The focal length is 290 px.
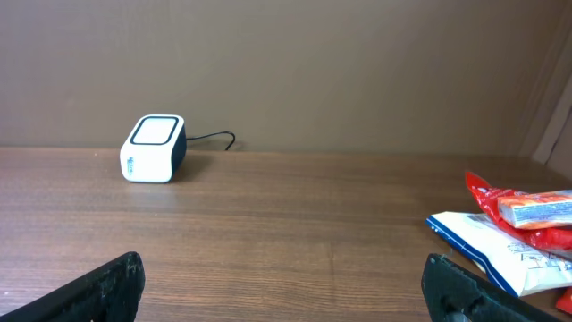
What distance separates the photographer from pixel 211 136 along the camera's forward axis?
63.9 centimetres

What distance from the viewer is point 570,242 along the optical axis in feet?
0.909

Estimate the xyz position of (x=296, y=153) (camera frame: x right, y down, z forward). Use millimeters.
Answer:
(28, -15, 631)

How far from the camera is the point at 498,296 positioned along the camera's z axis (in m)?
0.066

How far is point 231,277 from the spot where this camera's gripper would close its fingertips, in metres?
0.256

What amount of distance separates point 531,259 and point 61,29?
0.808 m

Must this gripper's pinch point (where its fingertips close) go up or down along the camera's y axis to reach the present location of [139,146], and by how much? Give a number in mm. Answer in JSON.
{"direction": "up", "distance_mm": 59}

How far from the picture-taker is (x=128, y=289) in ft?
0.281

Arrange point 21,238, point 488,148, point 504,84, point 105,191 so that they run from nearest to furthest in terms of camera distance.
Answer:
1. point 21,238
2. point 105,191
3. point 504,84
4. point 488,148

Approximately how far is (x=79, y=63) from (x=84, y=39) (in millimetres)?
48

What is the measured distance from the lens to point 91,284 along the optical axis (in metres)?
0.070

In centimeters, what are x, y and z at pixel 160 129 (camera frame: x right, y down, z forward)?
(-22.4, -5.6, 52.8)

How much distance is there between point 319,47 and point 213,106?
0.247m

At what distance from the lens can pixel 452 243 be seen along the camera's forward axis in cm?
36.2

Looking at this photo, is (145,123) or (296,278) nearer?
(296,278)

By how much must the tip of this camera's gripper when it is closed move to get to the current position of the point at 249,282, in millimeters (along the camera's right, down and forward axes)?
(-37, 100, 225)

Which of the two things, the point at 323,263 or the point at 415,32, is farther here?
the point at 415,32

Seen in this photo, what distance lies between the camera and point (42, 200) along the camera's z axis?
45.2 cm

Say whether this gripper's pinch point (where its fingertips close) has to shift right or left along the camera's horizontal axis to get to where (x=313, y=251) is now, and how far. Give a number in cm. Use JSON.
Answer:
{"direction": "right", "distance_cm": 3.8}

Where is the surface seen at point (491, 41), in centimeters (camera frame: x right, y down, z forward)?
(39.9, -22.7, 55.0)

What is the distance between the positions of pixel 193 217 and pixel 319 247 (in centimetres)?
18.6

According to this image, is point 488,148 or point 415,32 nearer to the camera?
point 415,32

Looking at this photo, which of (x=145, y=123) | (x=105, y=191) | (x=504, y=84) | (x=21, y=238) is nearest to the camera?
(x=21, y=238)

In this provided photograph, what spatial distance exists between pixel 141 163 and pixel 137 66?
0.719 ft

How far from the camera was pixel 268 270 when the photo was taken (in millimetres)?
335

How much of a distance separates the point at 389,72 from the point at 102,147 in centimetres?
64.3

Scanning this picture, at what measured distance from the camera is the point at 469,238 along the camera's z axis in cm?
34.6
